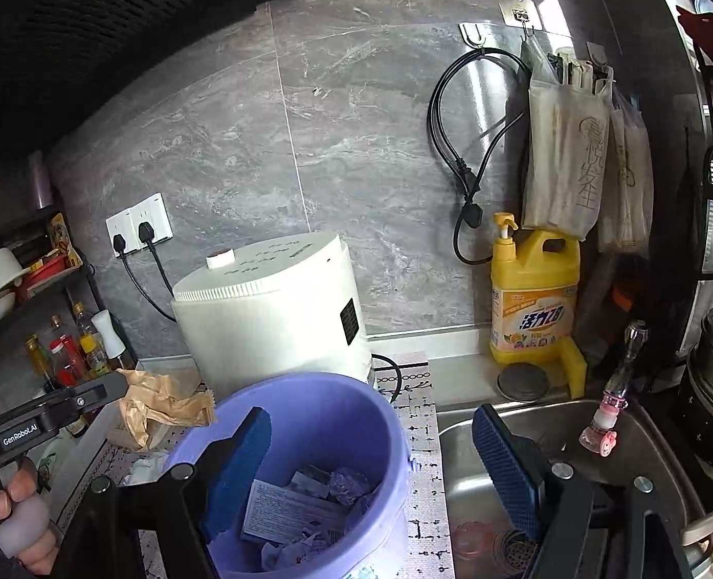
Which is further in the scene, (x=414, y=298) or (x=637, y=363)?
(x=414, y=298)

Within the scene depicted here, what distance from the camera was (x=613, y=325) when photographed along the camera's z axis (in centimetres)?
40.0

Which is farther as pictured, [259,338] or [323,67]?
[323,67]

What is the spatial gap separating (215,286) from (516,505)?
29.0 cm

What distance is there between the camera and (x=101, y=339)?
0.52 metres

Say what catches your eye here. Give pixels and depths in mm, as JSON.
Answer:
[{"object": "steel sink", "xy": [550, 434], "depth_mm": 384}, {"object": "printed leaflet", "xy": [289, 510], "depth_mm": 238}, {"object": "yellow detergent bottle", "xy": [534, 296], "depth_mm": 396}, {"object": "bucket", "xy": [319, 383], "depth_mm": 260}]

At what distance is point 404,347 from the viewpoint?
53.2cm

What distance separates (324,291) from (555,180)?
1.093ft

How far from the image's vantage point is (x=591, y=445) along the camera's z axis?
24.3cm

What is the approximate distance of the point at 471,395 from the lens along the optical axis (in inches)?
16.78

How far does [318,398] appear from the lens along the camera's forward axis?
0.867 ft

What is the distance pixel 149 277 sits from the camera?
54.0 centimetres

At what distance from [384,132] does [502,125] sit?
0.18m

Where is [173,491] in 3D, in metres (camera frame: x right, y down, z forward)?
(-0.051, 0.052, 0.061)

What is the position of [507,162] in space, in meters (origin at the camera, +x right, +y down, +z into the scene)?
(0.220, -0.195, 0.404)

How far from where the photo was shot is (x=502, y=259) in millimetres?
401

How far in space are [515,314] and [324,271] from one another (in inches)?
11.26
